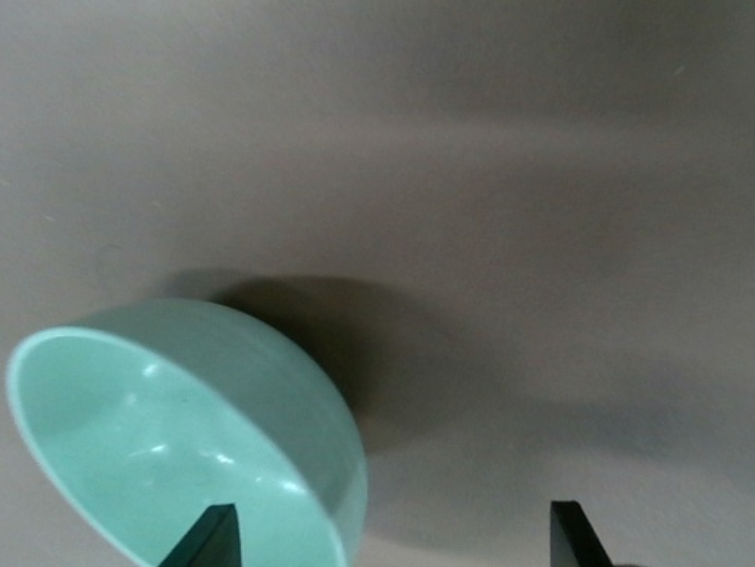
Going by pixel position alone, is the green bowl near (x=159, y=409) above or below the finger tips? Above.
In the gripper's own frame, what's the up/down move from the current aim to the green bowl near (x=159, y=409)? Up 8 mm.
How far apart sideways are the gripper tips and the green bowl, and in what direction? Left 106 mm.
